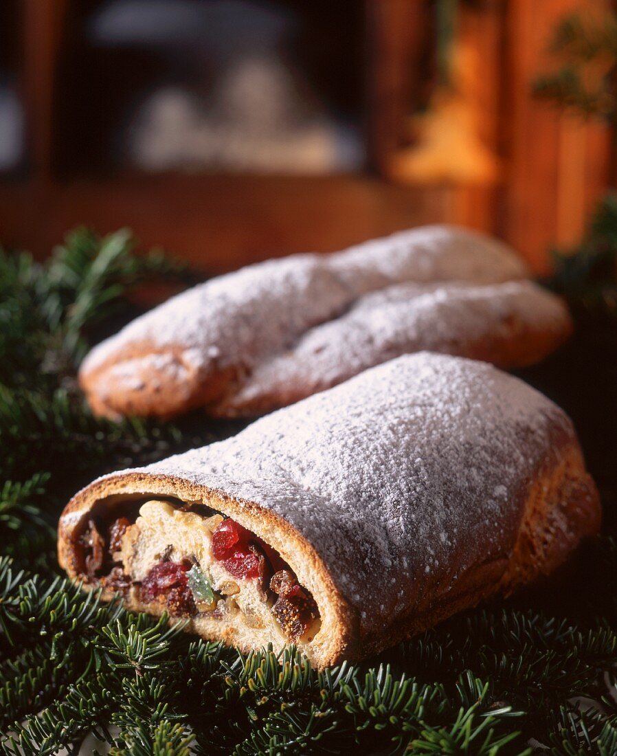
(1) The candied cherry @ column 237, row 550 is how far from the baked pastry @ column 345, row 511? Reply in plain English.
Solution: 41 millimeters or so.
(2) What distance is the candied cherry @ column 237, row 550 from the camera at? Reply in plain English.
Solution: I'd say 421 millimeters.
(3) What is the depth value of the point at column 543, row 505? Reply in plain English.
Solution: 485 millimeters, roughly.
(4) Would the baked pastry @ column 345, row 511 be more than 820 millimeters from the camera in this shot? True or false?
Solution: False
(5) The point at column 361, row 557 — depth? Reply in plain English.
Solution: 404 millimeters, roughly.
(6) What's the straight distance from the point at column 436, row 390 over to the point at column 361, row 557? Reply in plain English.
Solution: ~99 millimeters
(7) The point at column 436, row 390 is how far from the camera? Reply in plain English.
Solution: Its depth is about 480 millimeters.
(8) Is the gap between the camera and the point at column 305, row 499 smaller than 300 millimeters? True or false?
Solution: False
